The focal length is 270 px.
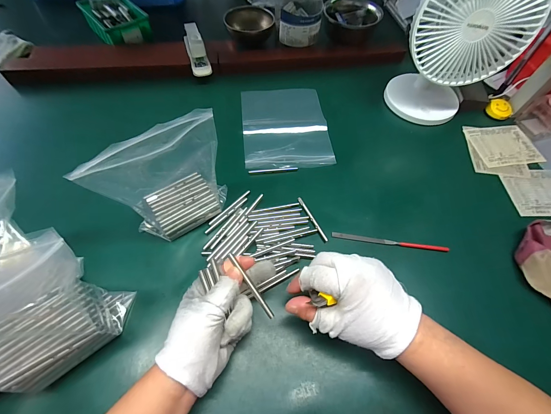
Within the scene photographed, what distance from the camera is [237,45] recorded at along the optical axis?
592mm

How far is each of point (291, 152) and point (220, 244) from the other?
19.8 cm

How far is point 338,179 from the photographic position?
441 mm

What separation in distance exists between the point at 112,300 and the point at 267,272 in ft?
0.632

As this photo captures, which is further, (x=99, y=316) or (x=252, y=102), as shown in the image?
(x=252, y=102)

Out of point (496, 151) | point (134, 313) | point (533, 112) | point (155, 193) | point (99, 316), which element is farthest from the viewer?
point (533, 112)

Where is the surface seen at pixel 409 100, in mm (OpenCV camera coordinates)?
(257, -204, 528)

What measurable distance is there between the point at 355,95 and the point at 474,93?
22.2 centimetres

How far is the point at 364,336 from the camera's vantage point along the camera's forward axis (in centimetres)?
24.9

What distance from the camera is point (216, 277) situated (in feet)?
0.923

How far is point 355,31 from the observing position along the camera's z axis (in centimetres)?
60.3

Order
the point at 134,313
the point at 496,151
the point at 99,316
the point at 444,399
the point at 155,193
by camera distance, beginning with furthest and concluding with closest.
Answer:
the point at 496,151, the point at 155,193, the point at 134,313, the point at 99,316, the point at 444,399

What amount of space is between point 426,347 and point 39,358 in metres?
0.351

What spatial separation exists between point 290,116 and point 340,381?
0.414 m

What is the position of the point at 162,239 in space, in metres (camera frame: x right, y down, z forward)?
(-0.155, 0.044, 0.374)

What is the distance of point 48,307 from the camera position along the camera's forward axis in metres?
0.273

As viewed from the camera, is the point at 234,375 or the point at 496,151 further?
the point at 496,151

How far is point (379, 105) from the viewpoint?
1.745 ft

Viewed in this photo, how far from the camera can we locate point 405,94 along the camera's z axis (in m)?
0.537

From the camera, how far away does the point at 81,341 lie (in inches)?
10.29

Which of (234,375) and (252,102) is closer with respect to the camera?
(234,375)

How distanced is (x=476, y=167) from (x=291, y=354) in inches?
16.93

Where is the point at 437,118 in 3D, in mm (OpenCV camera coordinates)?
(293, -160, 499)
